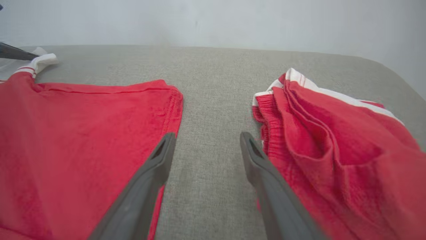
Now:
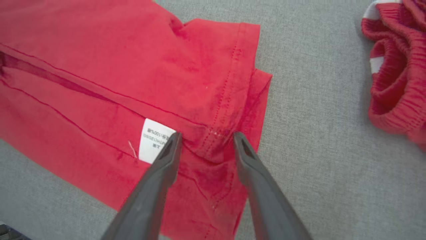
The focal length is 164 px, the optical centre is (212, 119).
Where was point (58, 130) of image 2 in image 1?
out of view
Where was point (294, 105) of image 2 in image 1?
[190, 199]
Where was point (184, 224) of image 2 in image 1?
out of view
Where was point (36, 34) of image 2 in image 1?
out of view
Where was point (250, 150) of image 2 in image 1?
on the gripper
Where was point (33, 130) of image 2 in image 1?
out of view
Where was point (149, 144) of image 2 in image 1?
out of view
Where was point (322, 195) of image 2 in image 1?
out of view
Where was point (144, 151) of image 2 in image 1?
out of view
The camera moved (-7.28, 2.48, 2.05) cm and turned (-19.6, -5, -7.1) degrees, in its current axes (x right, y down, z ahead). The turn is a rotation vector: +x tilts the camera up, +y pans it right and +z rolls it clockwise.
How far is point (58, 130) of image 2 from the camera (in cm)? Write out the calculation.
Same point in image 1: out of view, so can't triangulate
Depth: about 12.1 cm
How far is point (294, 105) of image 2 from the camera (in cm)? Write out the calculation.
Same point in image 1: (190, 199)
Lens distortion: small
Corrected for the turn = (190, 199) rotated by (19.6, 5, 7.1) degrees = (200, 135)
Disparity in x = 200 - 294 = -94 px
Pixels from centre = 200 - 212 = -12 px
Depth = (focal length * move right - pixels from centre * move ahead) / disparity = (164 * (-7.28) - (-12) * 2.05) / (-94) = (-1193.92 - (-24.6)) / (-94) = -1169.32 / (-94) = 12.4 cm
